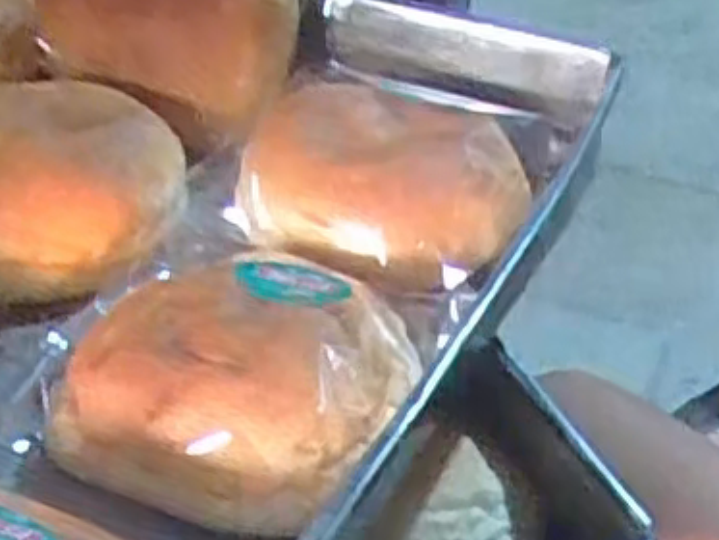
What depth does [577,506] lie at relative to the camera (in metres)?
0.408

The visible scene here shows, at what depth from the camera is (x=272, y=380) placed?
35.2 cm

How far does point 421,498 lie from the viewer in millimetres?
391

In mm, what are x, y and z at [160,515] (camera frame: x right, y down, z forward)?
(-59, 73, 351)

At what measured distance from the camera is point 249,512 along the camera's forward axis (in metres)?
0.340

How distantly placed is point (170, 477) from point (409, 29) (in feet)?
0.750

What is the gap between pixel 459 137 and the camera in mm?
442

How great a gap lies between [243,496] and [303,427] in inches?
1.03

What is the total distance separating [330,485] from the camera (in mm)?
346

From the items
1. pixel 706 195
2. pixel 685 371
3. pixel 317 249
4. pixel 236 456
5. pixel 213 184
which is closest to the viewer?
pixel 236 456

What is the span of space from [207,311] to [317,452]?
6.2cm

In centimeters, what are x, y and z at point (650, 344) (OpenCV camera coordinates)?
(29.6, 7.5, 119.3)

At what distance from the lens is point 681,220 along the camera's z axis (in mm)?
1362

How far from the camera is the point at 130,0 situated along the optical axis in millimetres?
477

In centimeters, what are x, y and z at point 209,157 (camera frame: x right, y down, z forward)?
(-6.0, -4.5, 48.0)

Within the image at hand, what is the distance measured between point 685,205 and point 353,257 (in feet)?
3.377

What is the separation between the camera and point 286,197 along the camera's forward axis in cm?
43.1

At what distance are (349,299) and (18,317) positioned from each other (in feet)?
0.413

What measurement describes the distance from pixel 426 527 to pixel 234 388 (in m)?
0.086

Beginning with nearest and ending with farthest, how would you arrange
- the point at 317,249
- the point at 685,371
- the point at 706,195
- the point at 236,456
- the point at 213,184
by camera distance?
the point at 236,456, the point at 317,249, the point at 213,184, the point at 685,371, the point at 706,195

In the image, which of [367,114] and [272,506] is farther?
[367,114]

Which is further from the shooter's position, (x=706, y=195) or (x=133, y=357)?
(x=706, y=195)
